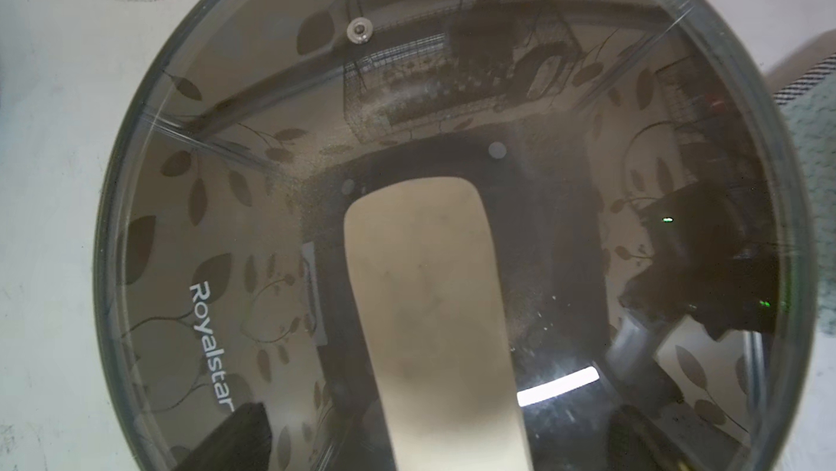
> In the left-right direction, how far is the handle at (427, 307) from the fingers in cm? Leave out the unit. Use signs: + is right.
-0.3
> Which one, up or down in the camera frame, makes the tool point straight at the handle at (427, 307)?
up
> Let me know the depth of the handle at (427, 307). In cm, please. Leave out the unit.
11.0
